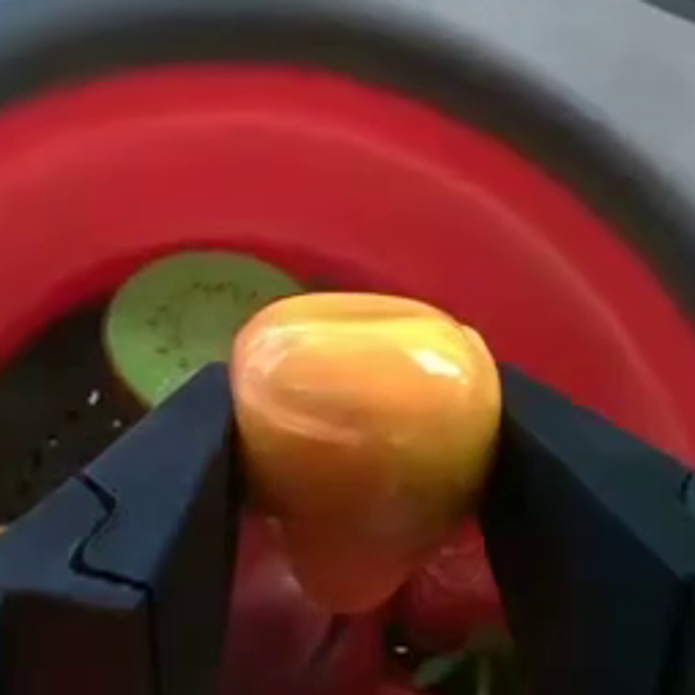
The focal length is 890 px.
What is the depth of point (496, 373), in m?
0.094
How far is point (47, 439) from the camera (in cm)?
20.0
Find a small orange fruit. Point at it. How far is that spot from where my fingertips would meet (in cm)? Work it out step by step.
Where the fingertips would meet: pixel (371, 393), depth ≈ 10.9 cm
Small orange fruit: pixel (365, 422), depth ≈ 8.7 cm
Forward = object depth − fingertip depth = 8.7 − 10.9 = -2.2 cm
Right of the fingertips ≈ -0.3 cm
Down from the fingertips ≈ -0.1 cm
Straight-line distance = √(forward² + right² + down²) = √((-2.2)² + (-0.3)² + (-0.1)²) = 2.2 cm
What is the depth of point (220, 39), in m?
0.178
